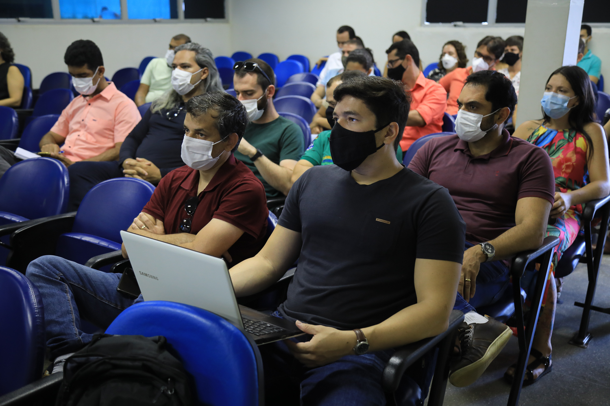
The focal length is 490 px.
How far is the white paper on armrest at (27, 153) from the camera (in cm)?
311.7
